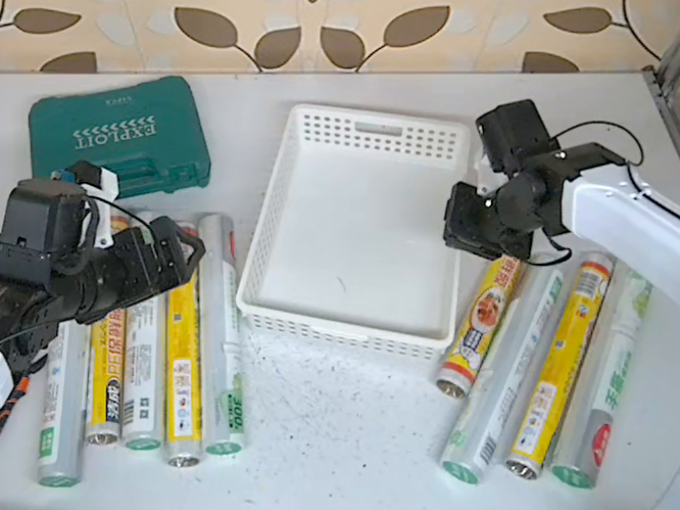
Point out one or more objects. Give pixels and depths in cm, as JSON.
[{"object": "green white roll", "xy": [601, 376], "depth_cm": 86.9}]
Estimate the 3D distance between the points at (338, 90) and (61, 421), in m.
0.678
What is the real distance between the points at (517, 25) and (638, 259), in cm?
66.6
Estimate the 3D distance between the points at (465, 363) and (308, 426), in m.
0.198
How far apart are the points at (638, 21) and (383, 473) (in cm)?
80.5
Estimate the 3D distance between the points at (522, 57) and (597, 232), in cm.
65.9
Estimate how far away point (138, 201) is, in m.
1.064
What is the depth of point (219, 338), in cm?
90.4
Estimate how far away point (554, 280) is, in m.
0.947
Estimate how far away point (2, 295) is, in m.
0.549
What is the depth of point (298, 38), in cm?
121.1
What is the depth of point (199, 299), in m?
0.947
